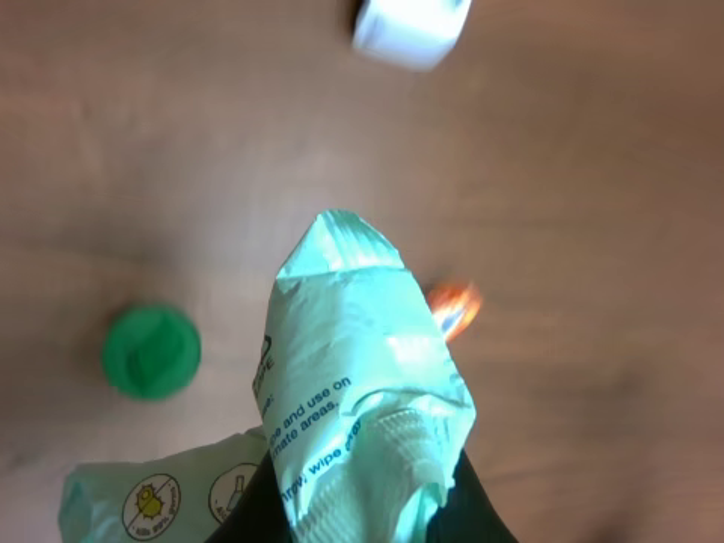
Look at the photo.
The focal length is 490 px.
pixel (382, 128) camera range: 49.7 cm
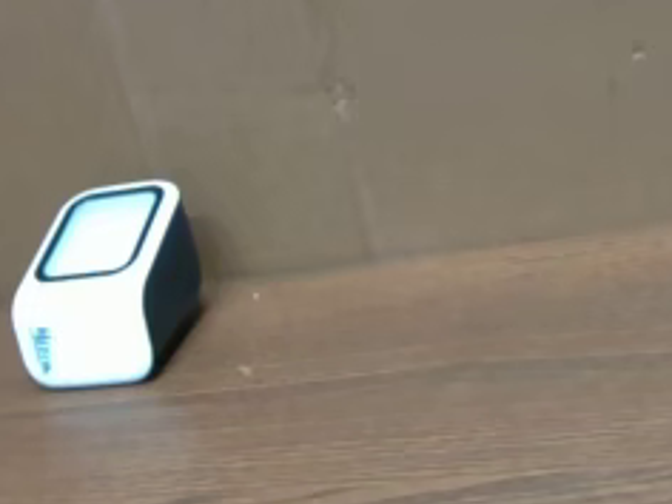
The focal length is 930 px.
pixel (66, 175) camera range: 70.2 cm
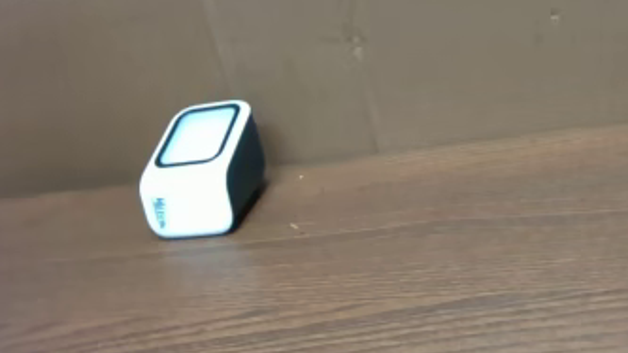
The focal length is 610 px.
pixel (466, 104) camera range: 61.2 cm
